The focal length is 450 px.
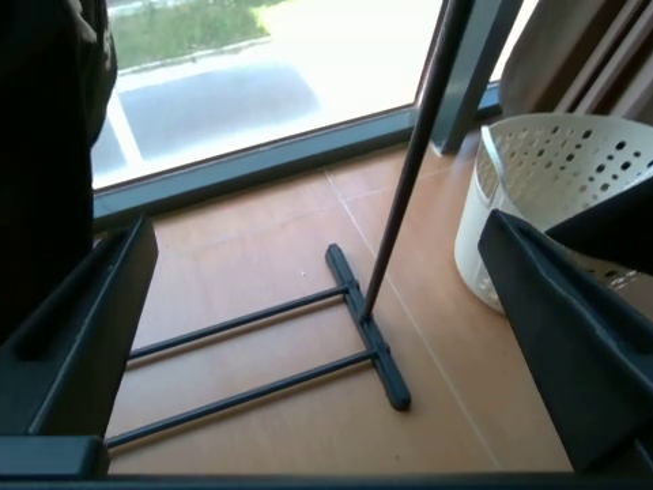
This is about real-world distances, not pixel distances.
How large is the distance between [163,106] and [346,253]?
1.836ft

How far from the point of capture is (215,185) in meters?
1.14

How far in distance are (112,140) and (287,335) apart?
0.62 m

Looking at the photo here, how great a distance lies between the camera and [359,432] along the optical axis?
0.90m

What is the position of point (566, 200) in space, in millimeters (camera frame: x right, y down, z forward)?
(585, -108, 1128)

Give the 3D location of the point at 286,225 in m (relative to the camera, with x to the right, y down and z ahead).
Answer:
(-0.105, -0.052, 1.151)

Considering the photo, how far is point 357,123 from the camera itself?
1.27 meters

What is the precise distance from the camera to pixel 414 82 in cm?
127.0

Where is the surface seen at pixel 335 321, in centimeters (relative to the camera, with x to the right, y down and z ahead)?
(1.9, 17.5, 101.9)

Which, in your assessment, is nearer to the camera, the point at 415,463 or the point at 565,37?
the point at 415,463

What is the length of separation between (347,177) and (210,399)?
0.69 m

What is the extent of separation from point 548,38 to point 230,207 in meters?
0.89

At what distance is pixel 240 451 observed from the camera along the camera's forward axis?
2.807 feet

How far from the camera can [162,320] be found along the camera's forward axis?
3.235 ft

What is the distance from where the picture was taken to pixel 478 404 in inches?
37.18

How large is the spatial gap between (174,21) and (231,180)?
15.93 inches

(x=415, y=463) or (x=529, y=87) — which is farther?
(x=529, y=87)

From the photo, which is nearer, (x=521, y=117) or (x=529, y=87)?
(x=521, y=117)

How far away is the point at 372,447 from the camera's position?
88.1 cm

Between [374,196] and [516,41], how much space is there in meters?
0.54

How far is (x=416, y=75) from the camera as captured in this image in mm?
1257
